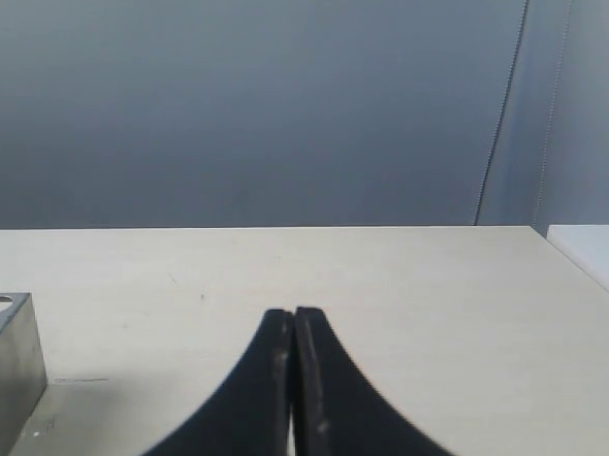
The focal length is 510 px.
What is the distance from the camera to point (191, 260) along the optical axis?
613 millimetres

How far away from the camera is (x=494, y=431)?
385mm

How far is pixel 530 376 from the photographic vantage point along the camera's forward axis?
0.439 metres

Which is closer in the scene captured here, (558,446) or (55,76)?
(558,446)

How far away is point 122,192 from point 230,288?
41.7 centimetres

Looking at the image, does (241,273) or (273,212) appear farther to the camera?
(273,212)

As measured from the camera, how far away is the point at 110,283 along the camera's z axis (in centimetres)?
56.5

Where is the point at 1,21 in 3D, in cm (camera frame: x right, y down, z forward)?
(-45.6, -31.2, 75.6)

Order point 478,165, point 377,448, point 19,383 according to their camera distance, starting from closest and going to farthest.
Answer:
point 377,448 → point 19,383 → point 478,165

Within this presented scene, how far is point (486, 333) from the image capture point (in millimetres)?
492

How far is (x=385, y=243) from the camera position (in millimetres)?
657

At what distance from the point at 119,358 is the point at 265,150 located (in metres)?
0.472

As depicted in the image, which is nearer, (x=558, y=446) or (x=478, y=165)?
(x=558, y=446)

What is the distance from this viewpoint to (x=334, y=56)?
777mm

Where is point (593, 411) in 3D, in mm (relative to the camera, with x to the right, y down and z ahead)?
(223, 141, 406)

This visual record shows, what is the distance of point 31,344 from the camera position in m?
0.385

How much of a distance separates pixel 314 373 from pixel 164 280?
1.671ft

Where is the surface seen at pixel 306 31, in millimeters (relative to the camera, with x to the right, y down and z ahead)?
(2, -297, 760)

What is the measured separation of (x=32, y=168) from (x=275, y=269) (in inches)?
20.62

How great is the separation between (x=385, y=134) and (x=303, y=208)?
0.190m

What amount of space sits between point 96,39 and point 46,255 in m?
0.352

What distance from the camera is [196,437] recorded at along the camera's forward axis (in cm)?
6.8

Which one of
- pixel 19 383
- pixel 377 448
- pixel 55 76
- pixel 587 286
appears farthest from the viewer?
pixel 55 76
